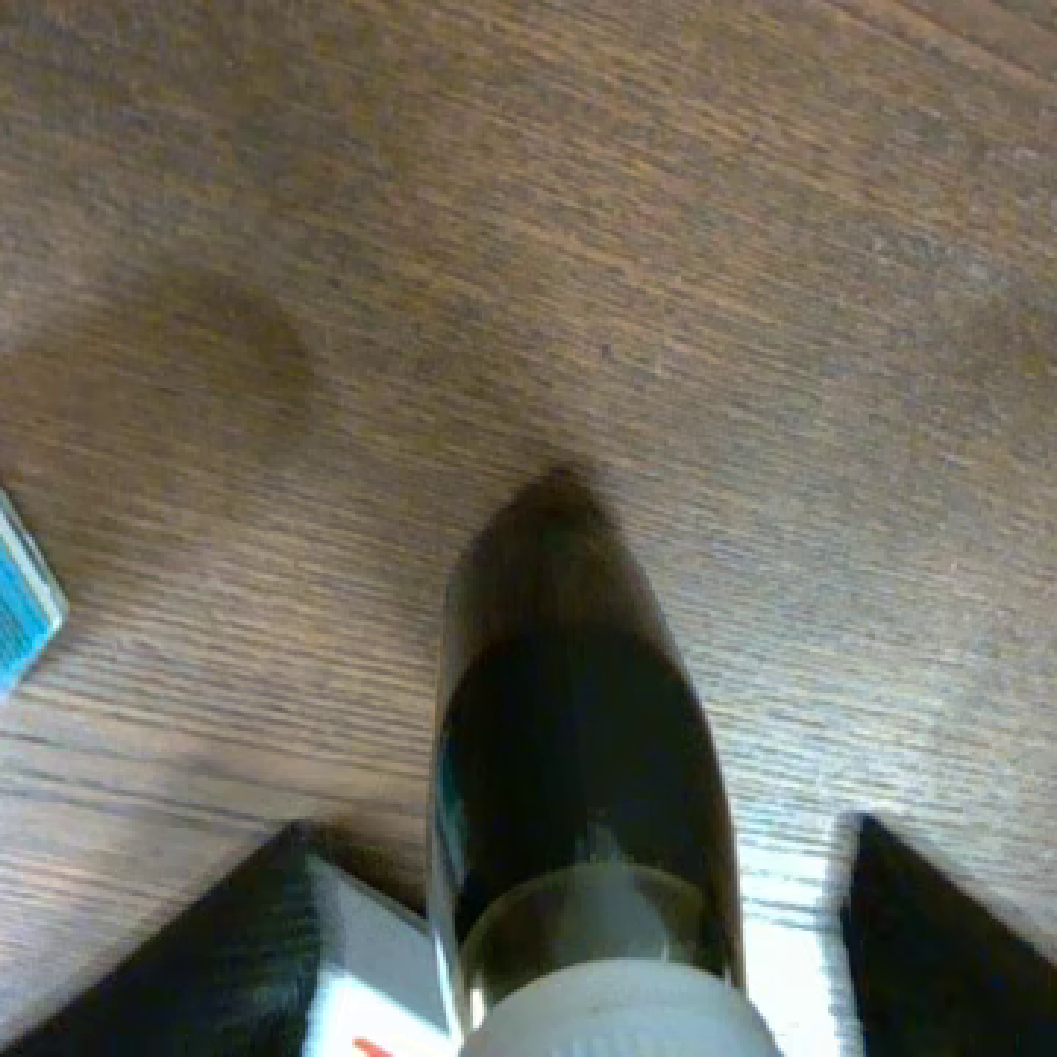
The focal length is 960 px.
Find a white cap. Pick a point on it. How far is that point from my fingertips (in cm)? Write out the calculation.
Where the fingertips would meet: pixel (582, 867), depth ~ 9.5 cm
White cap: pixel (623, 1008), depth ~ 6.9 cm
Forward = object depth - fingertip depth = 6.9 - 9.5 = -2.6 cm
Right of the fingertips ~ 0.3 cm
Down from the fingertips ~ 0.1 cm
Straight-line distance = sqrt(forward**2 + right**2 + down**2) = sqrt((-2.6)**2 + 0.3**2 + 0.1**2) = 2.6 cm
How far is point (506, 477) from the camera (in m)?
0.16
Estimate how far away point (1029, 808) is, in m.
0.19
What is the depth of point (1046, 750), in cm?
18.5
